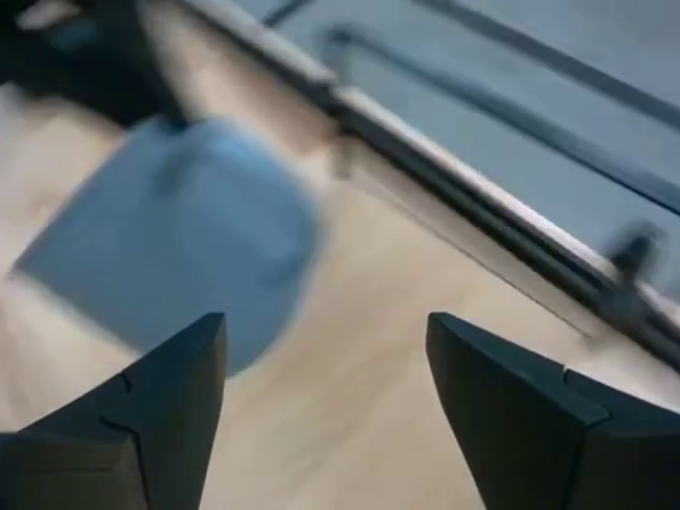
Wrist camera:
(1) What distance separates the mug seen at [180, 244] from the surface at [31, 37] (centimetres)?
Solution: Roughly 7.6 cm.
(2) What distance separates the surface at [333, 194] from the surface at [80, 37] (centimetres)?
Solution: Roughly 22.8 cm.
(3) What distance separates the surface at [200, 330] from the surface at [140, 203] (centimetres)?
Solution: Roughly 7.0 cm.
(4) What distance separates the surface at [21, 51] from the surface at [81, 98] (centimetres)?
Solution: Roughly 2.0 cm.
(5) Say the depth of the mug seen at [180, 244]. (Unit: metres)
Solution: 0.148 m or so.
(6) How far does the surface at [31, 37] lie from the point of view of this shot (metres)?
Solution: Around 0.129 m.
